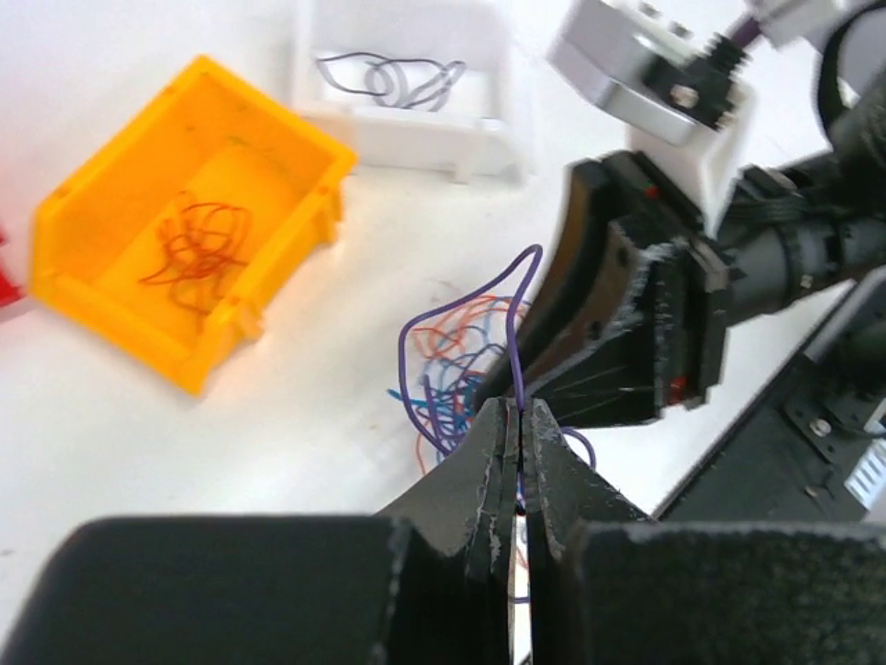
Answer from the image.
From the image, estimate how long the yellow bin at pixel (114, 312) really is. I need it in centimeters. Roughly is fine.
At its longest, the yellow bin at pixel (114, 312) measures roughly 18 cm.
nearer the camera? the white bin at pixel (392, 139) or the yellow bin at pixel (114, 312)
Of the white bin at pixel (392, 139) and the yellow bin at pixel (114, 312), the shallower in depth is the yellow bin.
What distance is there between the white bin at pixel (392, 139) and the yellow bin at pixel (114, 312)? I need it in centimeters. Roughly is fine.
The vector from the white bin at pixel (392, 139) to the yellow bin at pixel (114, 312) has a length of 21 cm.
